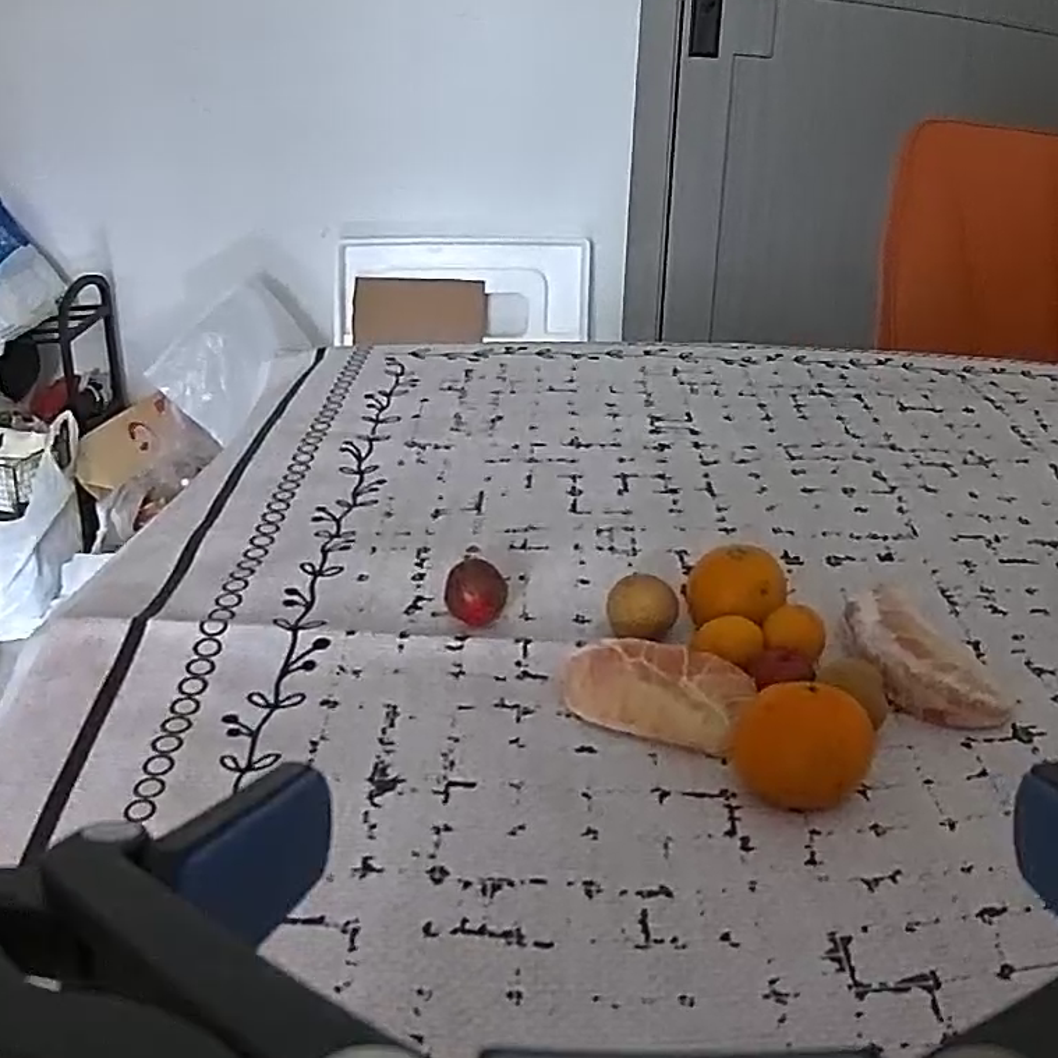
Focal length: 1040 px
If the dark red fruit at (476, 591) tows the peeled pomelo segment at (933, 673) behind it, which way is the pair heading in the image, right or left?
left

A robot computes the horizontal offset from the peeled pomelo segment to the dark red fruit at (476, 591) in image pixels, with x increasing rightward. Is that offset positive or negative?
negative

Would the small orange at (800, 749) get closer to the centre if the camera's view shifted left?
no

Suppose the small orange at (800, 749) moved straight down the image without any sideways drift. Would it end up in the left half of the frame?
no

